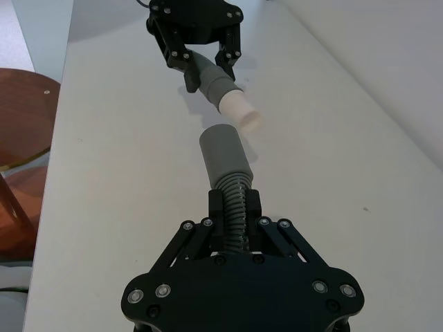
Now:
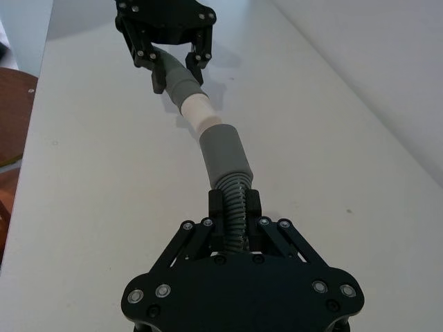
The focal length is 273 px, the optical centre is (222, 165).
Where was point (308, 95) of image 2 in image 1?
[325, 97]
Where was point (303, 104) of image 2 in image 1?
[321, 106]
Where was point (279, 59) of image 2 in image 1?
[295, 62]
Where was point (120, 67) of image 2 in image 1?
[140, 68]
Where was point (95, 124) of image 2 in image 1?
[118, 123]
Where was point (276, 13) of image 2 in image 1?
[291, 16]
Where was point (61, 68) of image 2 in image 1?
[83, 69]
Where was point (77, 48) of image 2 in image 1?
[98, 49]
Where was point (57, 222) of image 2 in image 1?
[84, 218]
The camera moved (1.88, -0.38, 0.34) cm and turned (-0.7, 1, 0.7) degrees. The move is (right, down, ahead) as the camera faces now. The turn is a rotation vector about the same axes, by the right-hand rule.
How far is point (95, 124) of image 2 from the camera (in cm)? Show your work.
Same point in image 1: (118, 123)
Lens distortion: small
With the camera's turn undone = (118, 123) rotated by (0.7, -1, -0.7) degrees = (112, 121)
Shift in x = 112 - 95 = 17 px
Pixels from centre = 112 - 222 = -110 px
Depth = (focal length * move right - pixels from centre * move ahead) / shift = (273 * 1.88 - (-110) * 0.34) / 17 = (513.24 - (-37.4)) / 17 = 550.64 / 17 = 32.4 cm
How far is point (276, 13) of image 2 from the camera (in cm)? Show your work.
Same point in image 1: (291, 16)
Lens distortion: small
With the camera's turn undone = (291, 16) rotated by (0.7, -1, -0.7) degrees = (285, 11)
Shift in x = 285 - 276 = 9 px, too small to triangulate
Estimated depth ~ 58.1 cm
